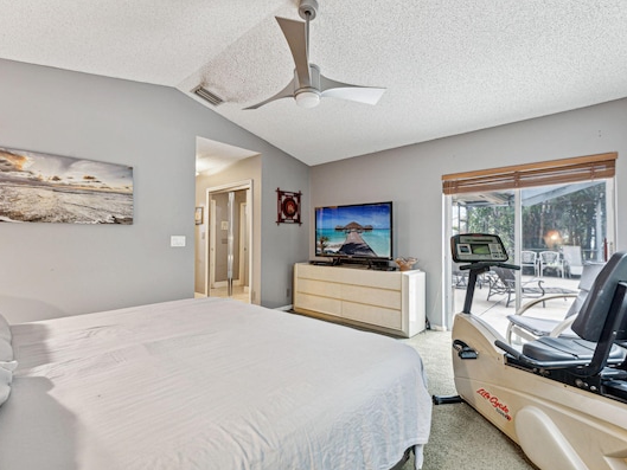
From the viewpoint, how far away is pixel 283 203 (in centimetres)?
493

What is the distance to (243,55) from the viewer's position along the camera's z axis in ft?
9.26

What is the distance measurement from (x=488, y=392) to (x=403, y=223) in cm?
263

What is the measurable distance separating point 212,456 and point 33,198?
9.73 ft

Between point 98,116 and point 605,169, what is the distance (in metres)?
4.80

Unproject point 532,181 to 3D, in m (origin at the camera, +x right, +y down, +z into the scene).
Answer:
(2.32, -0.57, 3.40)

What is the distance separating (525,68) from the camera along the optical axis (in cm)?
258

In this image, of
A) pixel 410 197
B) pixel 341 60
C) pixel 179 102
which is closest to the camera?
pixel 341 60

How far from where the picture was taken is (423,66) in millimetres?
2719

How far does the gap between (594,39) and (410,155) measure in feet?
7.06

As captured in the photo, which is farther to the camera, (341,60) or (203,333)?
(341,60)

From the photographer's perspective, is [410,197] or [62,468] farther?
[410,197]

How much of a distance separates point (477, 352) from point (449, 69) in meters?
2.26

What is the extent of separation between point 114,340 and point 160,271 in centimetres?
185

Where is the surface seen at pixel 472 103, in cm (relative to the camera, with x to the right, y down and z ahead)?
(157, -130, 315)

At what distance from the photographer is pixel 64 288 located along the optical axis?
2781 millimetres

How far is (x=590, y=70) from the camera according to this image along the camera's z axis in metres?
2.55

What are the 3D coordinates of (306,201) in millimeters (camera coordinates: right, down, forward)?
(-129, -568, 5359)

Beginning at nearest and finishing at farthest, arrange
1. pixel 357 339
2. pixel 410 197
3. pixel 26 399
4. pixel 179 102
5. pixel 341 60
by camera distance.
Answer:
pixel 26 399
pixel 357 339
pixel 341 60
pixel 179 102
pixel 410 197

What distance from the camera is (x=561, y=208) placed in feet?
10.8

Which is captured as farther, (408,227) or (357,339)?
(408,227)

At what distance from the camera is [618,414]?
137 centimetres

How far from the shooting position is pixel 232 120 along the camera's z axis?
408 cm
